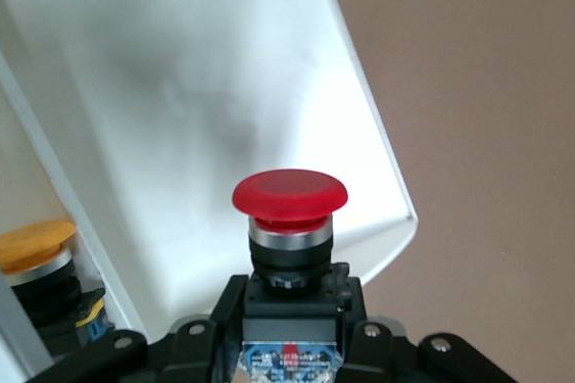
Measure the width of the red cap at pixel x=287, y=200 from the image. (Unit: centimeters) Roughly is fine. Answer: ~4 centimeters
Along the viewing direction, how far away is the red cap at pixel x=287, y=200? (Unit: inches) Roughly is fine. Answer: ~5 inches
